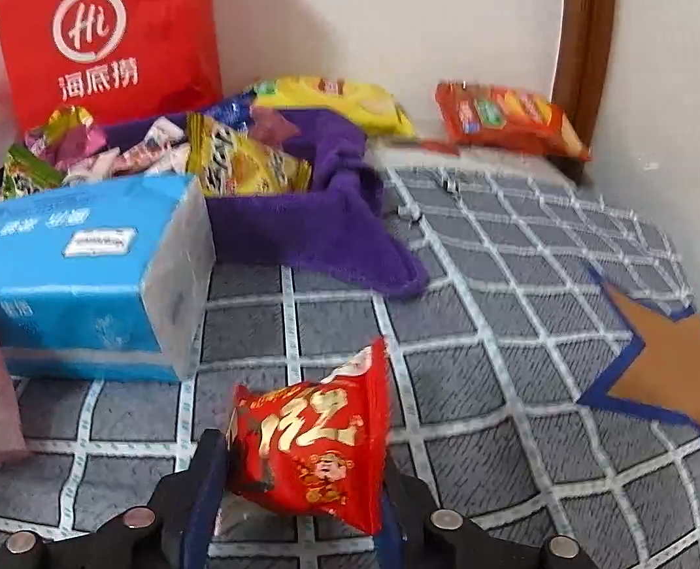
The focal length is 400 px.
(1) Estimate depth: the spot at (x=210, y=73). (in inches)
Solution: 14.3 in
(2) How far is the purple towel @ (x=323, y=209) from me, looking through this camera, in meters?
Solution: 0.195 m
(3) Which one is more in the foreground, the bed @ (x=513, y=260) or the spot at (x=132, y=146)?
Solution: the bed @ (x=513, y=260)
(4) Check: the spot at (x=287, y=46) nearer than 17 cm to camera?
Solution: no
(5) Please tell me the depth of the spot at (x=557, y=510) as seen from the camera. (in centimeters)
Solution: 11.0 cm
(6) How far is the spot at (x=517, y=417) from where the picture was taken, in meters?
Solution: 0.141 m
